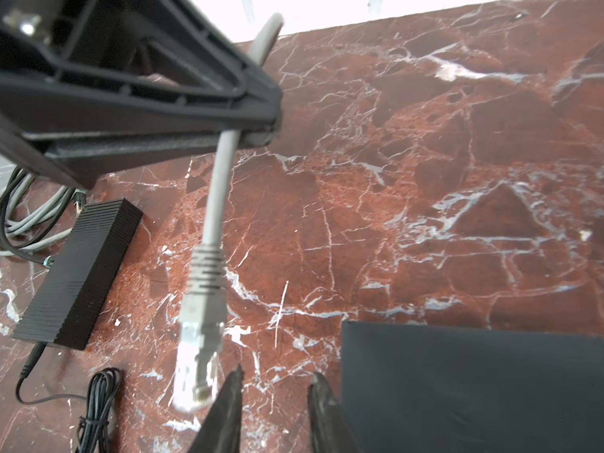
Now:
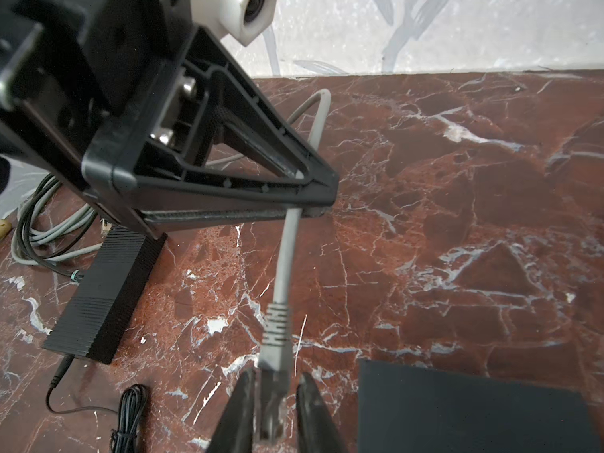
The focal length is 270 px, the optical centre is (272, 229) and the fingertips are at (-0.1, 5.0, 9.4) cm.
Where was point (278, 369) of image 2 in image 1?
[201, 321]
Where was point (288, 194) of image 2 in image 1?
[214, 110]
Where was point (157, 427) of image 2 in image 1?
[131, 411]
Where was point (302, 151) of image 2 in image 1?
[235, 62]
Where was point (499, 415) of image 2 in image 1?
[503, 371]
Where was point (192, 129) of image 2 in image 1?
[77, 26]
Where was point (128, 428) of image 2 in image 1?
[98, 414]
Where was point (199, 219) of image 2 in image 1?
[114, 153]
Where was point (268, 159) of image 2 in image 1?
[193, 73]
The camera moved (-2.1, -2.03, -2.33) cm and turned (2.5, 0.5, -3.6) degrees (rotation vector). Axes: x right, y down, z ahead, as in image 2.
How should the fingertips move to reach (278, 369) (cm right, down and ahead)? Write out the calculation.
Same point in image 1: (201, 321)
Lens distortion: small
With the camera's turn undone = (201, 321) rotated by (-2.5, -0.5, 3.6) degrees = (191, 330)
Shift in x = 191 - 278 = -87 px
Pixels from centre = 191 - 272 = -81 px
Depth = (focal length · move right - pixels from centre · move ahead) / shift = (270 · (-2.1) - (-81) · (-2.33)) / (-87) = (-567 - 188.73) / (-87) = -755.73 / (-87) = 8.7 cm
Right of the camera ≈ 0.2 cm
Down from the camera ≈ 4.2 cm
Offset = (right, down, depth) - fingertips = (0.2, 4.2, 8.7) - (-0.1, 5.0, 9.4) = (0.3, -0.8, -0.7) cm
Would the fingertips close on that exact spot? maybe
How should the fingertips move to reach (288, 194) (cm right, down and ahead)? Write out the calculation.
Same point in image 1: (214, 110)
Lens distortion: small
With the camera's turn undone = (214, 110) rotated by (-2.5, -0.5, 3.6) degrees = (220, 120)
Shift in y = 120 - 194 = -74 px
Pixels from centre = 120 - 229 = -109 px
Depth = (focal length · move down - pixels from centre · move ahead) / shift = (270 · (-2.03) - (-109) · (-2.33)) / (-74) = (-548.1 - 253.97) / (-74) = -802.07 / (-74) = 10.8 cm
Right of the camera = (x - centre x) · depth / focal length = (288 - 272) · 10.8 / 270 = 0.6 cm
Down from the camera = (y - centre y) · depth / focal length = (194 - 229) · 10.8 / 270 = -1.4 cm
Offset = (right, down, depth) - fingertips = (0.6, -1.4, 10.8) - (-0.1, 5.0, 9.4) = (0.7, -6.4, 1.4) cm
Would the fingertips close on that exact spot? no
